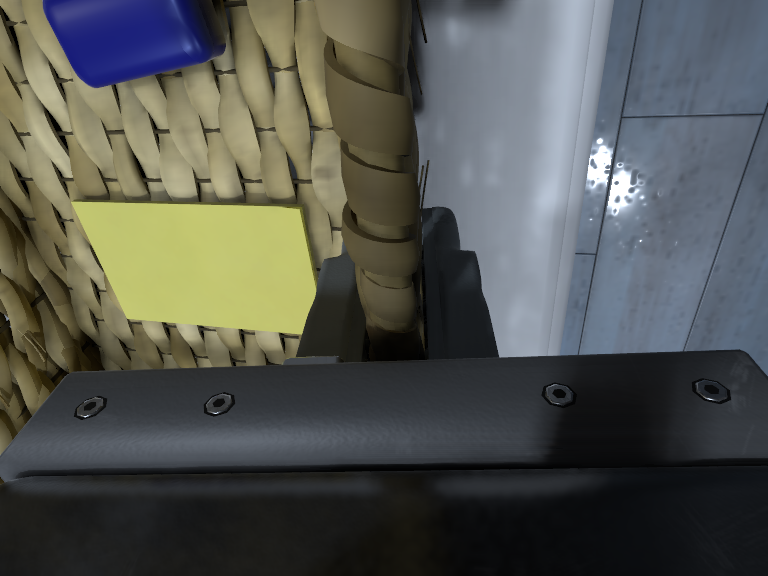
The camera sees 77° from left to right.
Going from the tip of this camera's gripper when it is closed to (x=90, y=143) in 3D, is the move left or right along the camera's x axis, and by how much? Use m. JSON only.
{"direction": "left", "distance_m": 0.145}

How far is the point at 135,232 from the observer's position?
251 mm

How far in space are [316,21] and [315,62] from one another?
0.045 ft

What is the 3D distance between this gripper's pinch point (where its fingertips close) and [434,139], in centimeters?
6.0

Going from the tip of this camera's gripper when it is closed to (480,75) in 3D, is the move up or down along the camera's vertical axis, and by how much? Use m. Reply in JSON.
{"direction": "up", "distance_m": 0.063}

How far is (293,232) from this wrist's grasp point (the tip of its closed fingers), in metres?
0.08

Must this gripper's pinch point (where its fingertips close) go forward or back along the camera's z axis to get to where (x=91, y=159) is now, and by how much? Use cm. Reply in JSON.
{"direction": "forward", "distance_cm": 7.6}

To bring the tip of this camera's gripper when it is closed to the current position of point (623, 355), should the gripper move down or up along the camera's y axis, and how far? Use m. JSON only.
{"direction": "down", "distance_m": 0.028}

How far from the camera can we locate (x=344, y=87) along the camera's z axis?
6.7 cm

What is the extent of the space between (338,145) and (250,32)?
2.09 inches

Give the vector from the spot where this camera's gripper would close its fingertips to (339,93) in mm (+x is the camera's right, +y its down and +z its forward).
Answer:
(-12, -10, -95)

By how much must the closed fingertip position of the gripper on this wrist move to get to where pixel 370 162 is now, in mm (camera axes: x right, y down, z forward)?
(-8, -2, -88)

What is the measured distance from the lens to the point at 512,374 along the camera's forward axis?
7.4 centimetres

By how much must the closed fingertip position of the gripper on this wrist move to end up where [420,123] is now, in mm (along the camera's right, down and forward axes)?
(9, -50, 36)

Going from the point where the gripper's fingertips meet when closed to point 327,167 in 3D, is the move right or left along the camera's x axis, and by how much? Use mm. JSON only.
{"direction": "left", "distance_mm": 31}

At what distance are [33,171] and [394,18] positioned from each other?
0.850 feet

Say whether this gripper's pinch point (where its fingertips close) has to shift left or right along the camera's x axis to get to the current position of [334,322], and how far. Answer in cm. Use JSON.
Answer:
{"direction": "left", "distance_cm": 1.7}

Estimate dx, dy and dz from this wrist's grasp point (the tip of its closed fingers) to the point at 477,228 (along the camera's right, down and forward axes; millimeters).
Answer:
(36, -9, 57)

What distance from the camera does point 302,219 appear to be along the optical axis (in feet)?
0.73

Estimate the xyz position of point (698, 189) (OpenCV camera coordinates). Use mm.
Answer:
(373, -117, 577)
